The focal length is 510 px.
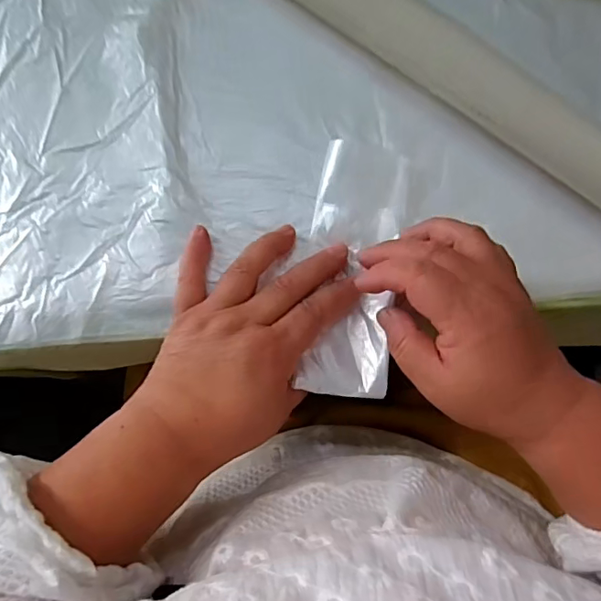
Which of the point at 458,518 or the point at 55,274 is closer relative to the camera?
the point at 458,518

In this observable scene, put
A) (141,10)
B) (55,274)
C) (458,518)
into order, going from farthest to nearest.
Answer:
(141,10) > (55,274) > (458,518)

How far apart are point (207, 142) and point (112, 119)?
0.06 meters

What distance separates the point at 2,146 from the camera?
0.38 meters

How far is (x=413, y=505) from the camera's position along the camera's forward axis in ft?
0.96

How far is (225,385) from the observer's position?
30.2 centimetres

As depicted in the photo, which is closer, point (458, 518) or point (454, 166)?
point (458, 518)

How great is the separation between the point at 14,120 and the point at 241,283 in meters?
0.19

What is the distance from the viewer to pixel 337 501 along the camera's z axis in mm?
316

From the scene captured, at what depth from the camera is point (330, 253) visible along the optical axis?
357 millimetres

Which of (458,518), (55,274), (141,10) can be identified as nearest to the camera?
(458,518)

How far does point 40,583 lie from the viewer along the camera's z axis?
0.755 feet

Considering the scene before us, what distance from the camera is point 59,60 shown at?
391 mm

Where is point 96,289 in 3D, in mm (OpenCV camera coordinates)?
(-136, -4, 358)

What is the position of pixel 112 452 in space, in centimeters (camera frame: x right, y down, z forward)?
(-10.4, 8.6, 27.9)

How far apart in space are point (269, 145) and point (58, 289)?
17.5cm

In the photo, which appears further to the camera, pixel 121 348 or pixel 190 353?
pixel 121 348

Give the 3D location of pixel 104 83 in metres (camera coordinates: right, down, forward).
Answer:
(-0.132, -0.141, 0.390)

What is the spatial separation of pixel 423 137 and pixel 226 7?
0.16 metres

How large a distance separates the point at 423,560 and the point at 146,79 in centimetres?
35.2

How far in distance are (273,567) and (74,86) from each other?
34.2 centimetres

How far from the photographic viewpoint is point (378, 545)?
0.22 metres

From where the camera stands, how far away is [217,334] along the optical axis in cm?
31.8
